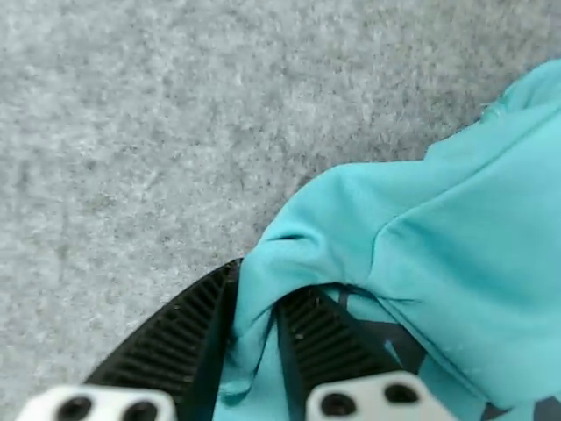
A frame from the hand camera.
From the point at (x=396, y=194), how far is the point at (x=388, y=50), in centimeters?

about 4.9 centimeters

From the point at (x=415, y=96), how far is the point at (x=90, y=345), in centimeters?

about 14.3 centimeters

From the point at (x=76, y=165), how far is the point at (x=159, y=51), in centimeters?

about 4.7 centimeters

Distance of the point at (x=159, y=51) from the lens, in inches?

about 5.2 inches

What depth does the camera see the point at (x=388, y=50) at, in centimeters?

about 13.4 centimeters

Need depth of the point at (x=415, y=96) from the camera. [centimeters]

about 13.6 centimeters

